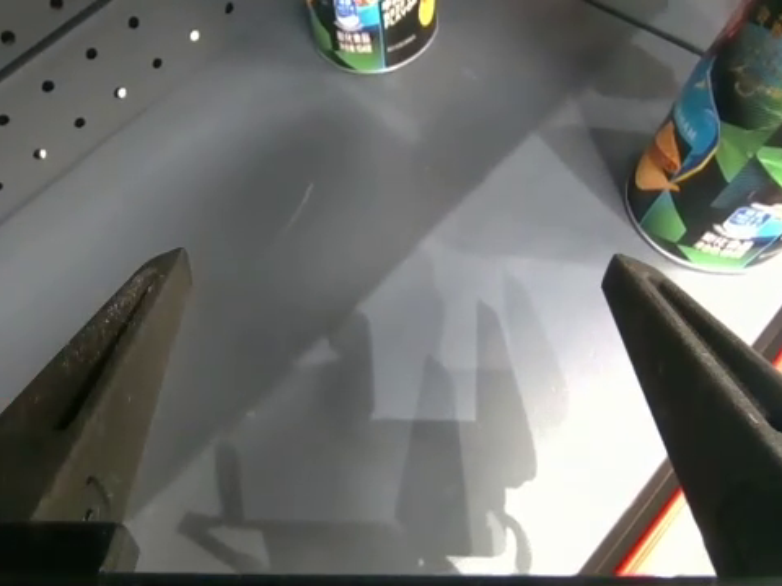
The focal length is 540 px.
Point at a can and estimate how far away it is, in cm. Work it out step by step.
Location: (372, 33)
Edge pixels: (313, 36), (434, 36)
Size in the image = 434 - 313 = 121 px
True size ≈ 6.1 cm
Distance from the camera = focal length × true size / size in the image = 540 × 6.1 / 121 = 27.2 cm
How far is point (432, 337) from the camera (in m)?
0.217
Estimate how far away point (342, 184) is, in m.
0.254
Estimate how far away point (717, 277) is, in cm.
21.8
